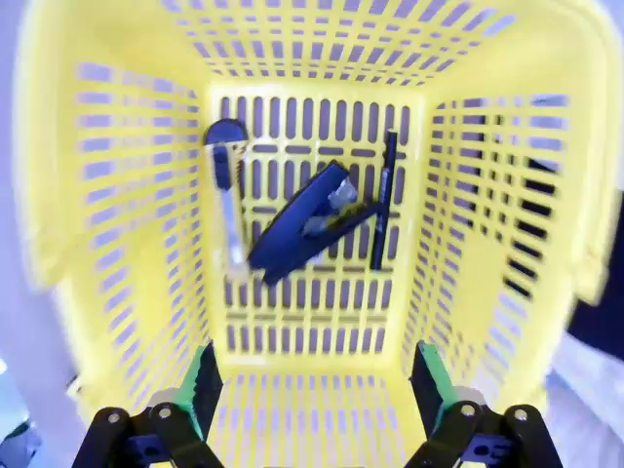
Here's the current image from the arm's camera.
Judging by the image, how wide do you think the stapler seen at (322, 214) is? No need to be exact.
Approx. 5 cm
